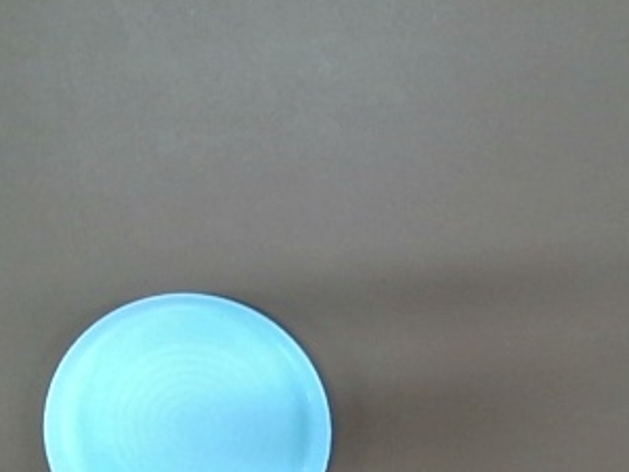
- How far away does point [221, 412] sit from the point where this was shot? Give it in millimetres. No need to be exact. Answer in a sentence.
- Seen from the camera, point [221, 412] lies at a depth of 523 mm.
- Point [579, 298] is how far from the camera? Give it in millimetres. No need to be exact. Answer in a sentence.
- The distance from the camera to point [579, 298] comes out to 523 mm.
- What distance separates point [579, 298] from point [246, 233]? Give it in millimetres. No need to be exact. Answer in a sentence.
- The Euclidean distance from point [579, 298] to point [246, 233] measures 218 mm.
